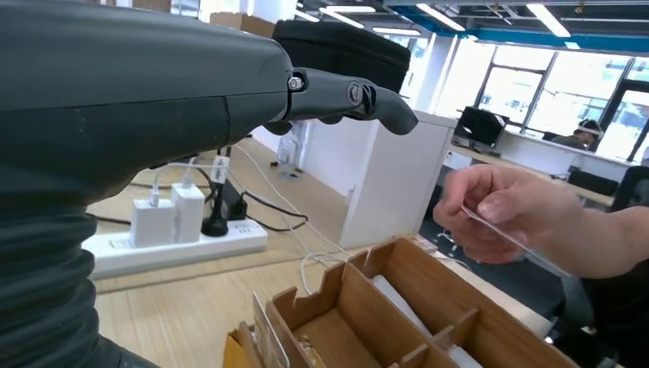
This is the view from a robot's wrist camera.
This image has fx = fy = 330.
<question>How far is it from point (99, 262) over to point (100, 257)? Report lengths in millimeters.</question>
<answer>6mm.</answer>
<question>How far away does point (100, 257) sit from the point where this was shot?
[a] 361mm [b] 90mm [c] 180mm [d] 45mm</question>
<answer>[a]</answer>
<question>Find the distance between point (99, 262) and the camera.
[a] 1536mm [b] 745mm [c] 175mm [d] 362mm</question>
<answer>[d]</answer>
